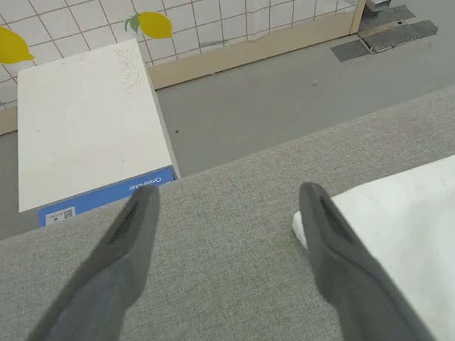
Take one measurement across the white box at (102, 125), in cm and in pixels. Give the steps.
Real span: about 22.8 cm
Edge pixels: (18, 152), (159, 108)
Span in pixels = sqrt((159 - 18)^2 + (152 - 108)^2) = 148 px
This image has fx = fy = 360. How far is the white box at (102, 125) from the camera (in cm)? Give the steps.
Depth = focal length * real span / span in pixels = 360 * 22.8 / 148 = 55.5 cm
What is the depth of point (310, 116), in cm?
71.4
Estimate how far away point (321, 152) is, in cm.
24.4
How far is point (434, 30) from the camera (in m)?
0.806
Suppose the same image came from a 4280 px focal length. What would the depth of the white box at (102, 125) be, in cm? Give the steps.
Depth = focal length * real span / span in pixels = 4280 * 22.8 / 148 = 659.4 cm
